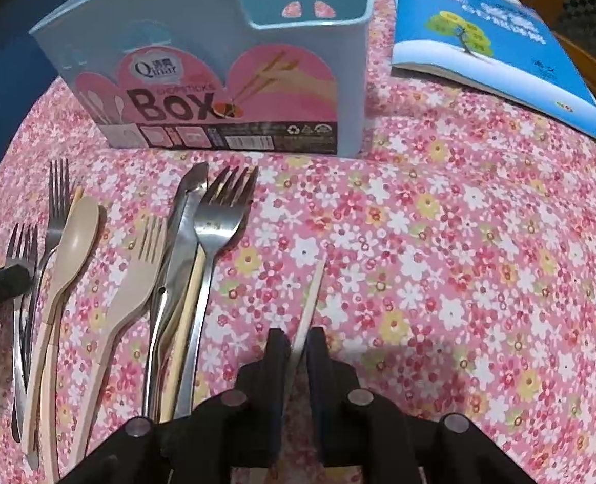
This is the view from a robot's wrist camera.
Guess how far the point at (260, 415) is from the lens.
7.2 centimeters
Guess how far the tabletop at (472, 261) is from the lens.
12.8 centimeters
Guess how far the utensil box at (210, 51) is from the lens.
11.3 centimeters
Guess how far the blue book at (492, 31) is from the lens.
20.2 centimeters
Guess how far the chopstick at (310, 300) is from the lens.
13.0 centimeters
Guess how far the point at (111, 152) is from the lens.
19.1 centimeters
